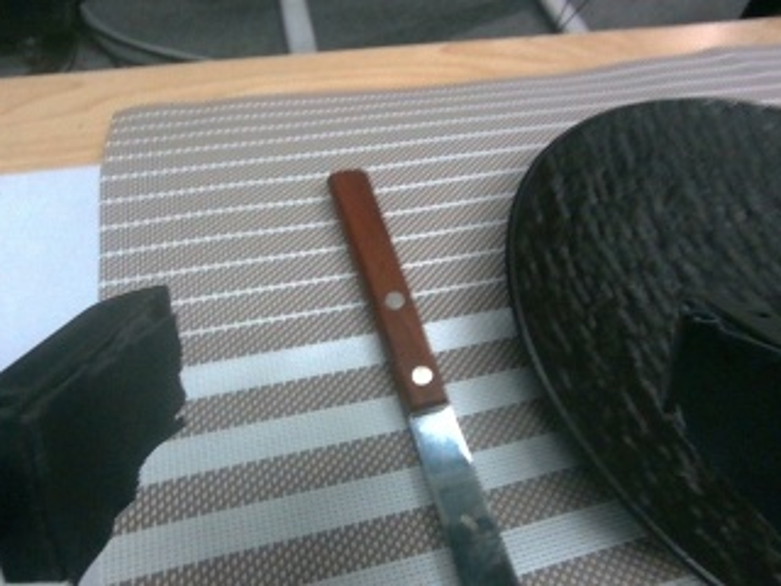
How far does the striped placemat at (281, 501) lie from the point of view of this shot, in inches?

5.7 in.

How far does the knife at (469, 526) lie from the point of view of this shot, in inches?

5.5 in.

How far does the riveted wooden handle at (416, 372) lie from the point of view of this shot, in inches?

6.3 in.

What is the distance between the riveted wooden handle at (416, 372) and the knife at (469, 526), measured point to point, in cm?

4.4 cm.

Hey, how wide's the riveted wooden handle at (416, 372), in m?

0.013 m.

